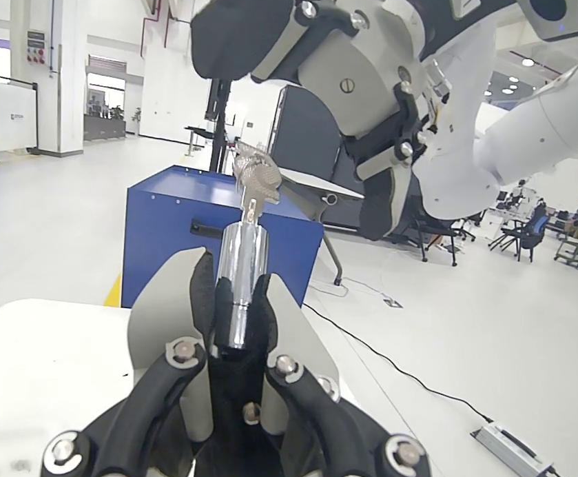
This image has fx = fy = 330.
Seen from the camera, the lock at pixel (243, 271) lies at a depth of 0.4 feet.
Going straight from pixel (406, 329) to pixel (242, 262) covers 7.8 feet.
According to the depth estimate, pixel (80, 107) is 17.8 feet from the camera.
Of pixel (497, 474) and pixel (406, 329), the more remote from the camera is pixel (406, 329).
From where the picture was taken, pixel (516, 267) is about 17.3 feet away.
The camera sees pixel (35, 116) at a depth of 16.1 feet.
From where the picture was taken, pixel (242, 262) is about 0.4 feet away.
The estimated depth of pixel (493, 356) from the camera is 7.3 feet.
